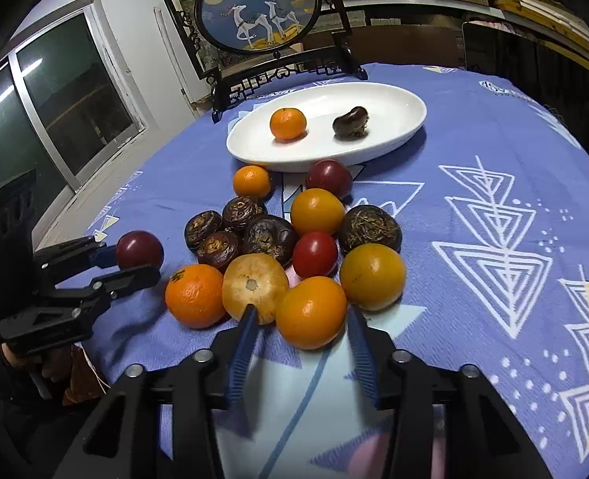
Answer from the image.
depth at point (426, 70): 0.467 meters.
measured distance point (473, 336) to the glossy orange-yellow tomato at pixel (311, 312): 0.094 meters.
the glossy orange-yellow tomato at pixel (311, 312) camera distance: 0.113 meters.
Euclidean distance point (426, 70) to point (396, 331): 0.692 meters.
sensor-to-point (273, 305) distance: 0.133 meters.
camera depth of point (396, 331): 0.119 meters.
